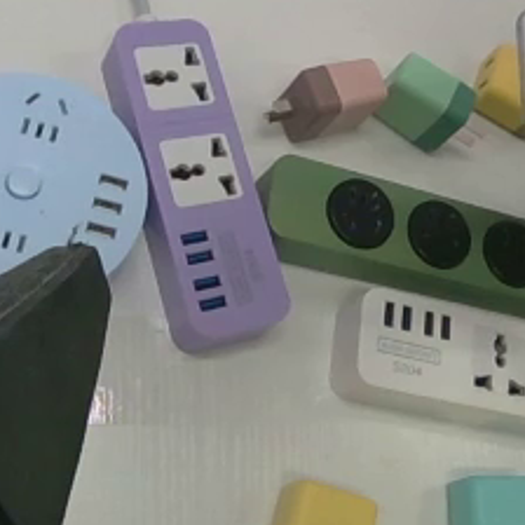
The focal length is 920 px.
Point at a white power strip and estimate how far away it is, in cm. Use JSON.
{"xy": [413, 352], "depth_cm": 43.9}
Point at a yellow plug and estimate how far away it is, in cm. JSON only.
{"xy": [495, 83], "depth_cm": 53.7}
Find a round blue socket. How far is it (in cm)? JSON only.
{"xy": [12, 165], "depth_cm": 39.4}
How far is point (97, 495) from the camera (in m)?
0.383
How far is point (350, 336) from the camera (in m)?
0.438
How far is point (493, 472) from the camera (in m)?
0.464
